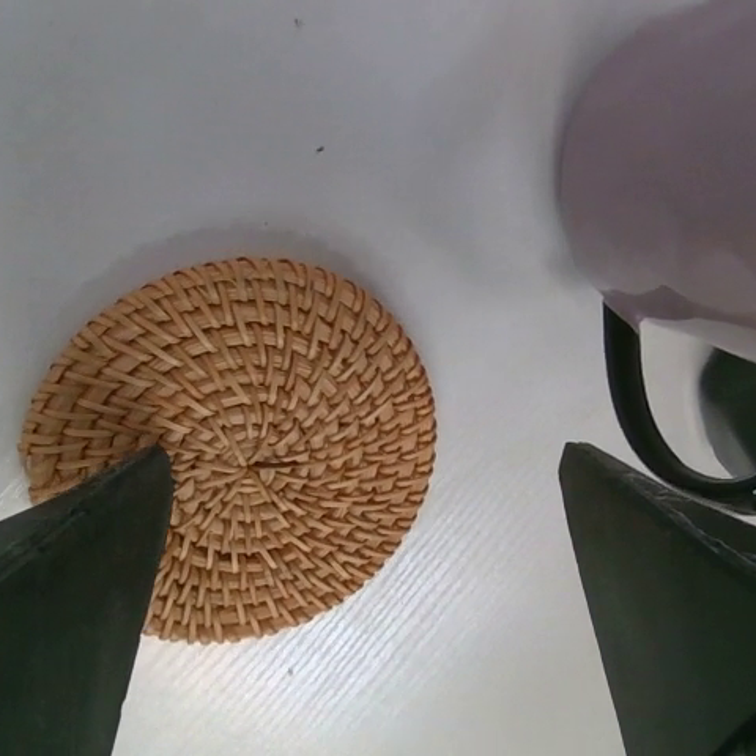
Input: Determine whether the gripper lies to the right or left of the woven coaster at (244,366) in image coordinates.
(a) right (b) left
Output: (a) right
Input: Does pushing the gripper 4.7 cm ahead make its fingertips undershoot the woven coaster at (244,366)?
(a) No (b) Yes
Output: (a) No
